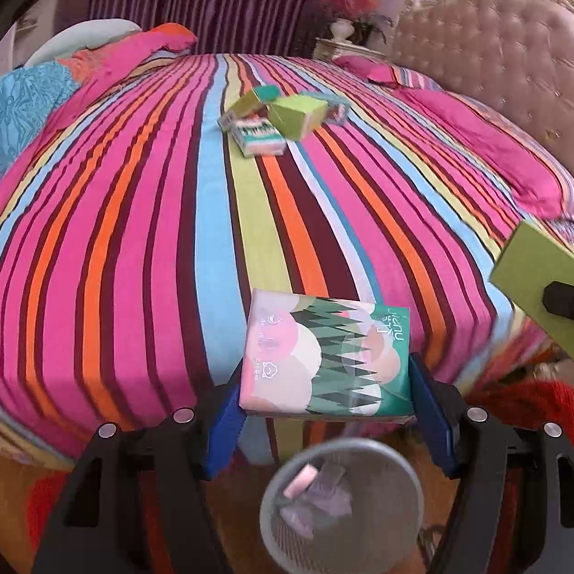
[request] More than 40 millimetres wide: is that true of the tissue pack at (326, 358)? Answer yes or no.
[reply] Yes.
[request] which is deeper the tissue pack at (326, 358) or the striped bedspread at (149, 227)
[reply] The striped bedspread, I'd say.
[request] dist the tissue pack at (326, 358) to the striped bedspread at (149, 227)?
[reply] 7.6 inches or so.
